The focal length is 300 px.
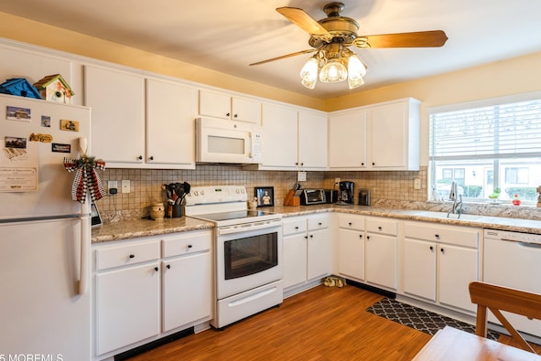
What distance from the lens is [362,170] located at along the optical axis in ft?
12.5

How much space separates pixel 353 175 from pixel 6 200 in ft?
12.2

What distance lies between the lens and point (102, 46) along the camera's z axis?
2481mm

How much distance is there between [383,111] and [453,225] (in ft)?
4.94

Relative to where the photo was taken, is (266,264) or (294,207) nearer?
(266,264)

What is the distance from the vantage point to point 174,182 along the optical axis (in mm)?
2909

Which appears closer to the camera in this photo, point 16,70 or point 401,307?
point 16,70

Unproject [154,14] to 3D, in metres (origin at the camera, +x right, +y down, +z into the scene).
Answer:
(-0.83, -1.18, 2.09)

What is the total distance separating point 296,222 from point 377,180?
140cm

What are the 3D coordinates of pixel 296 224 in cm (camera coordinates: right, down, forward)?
(28, 48, 323)

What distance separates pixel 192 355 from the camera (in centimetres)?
217

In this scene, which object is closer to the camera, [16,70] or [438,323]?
[16,70]

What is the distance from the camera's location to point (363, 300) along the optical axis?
3.14 metres

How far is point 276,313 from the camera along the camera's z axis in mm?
2856

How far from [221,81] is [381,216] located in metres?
2.28

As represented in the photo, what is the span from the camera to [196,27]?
2291 millimetres

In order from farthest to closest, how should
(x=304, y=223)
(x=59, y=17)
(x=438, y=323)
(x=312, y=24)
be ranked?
(x=304, y=223) → (x=438, y=323) → (x=59, y=17) → (x=312, y=24)

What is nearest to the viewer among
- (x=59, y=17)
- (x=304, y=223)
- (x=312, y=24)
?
(x=312, y=24)

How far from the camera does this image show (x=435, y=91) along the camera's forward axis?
3411 millimetres

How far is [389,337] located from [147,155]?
249 centimetres

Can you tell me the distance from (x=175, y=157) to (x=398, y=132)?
97.2 inches

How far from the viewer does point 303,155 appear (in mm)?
3766

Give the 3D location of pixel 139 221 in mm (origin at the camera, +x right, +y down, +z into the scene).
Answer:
(-1124, 353, 2519)
